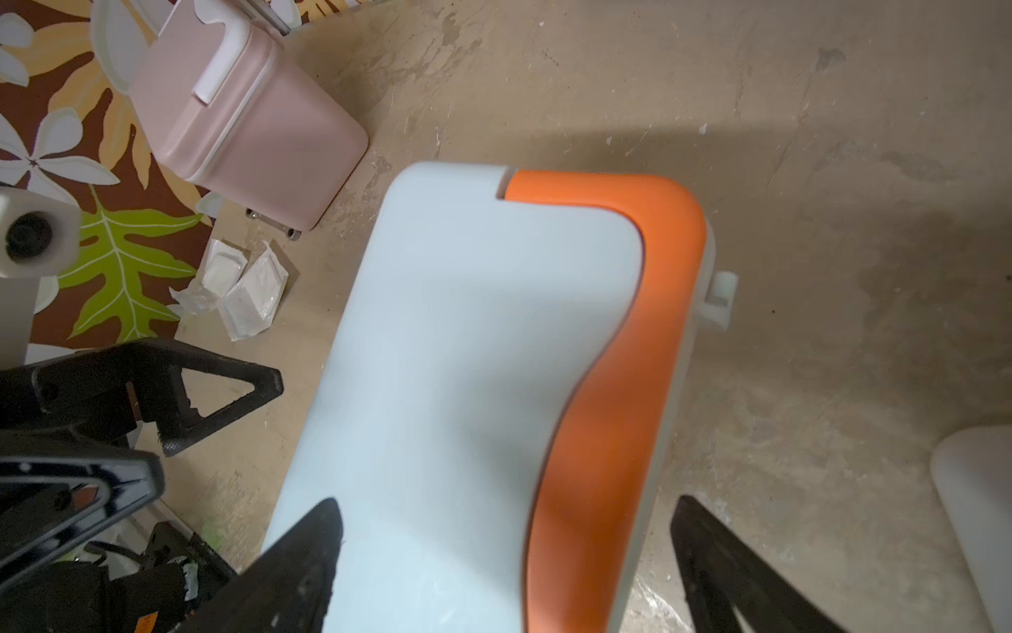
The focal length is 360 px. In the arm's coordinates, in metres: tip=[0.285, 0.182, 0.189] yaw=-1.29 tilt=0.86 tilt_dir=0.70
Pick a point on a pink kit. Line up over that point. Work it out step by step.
Pink kit: pixel (244, 126)
Going straight down, the gripper lands at: (539, 502)
Gap right in the picture ≈ -0.306 m
Gap up in the picture ≈ 0.286 m
Picture right, in the arm's axes = (cos(yaw), sin(yaw)) = (cos(-1.29), sin(-1.29)) = (0.277, -0.961)
Picture up, in the arm's axes = (-sin(yaw), cos(yaw)) = (0.961, 0.277)
Move = gap right × picture right + gap up × picture up = -0.306 × (0.277, -0.961) + 0.286 × (0.961, 0.277) = (0.190, 0.373) m
Goal = tip + move = (0.285, 0.182) + (0.190, 0.373) = (0.475, 0.555) m
Distance to move = √(0.190² + 0.373²) = 0.419 m
Already lined up (within 0.02 m)? 0.419 ≥ 0.02, so no
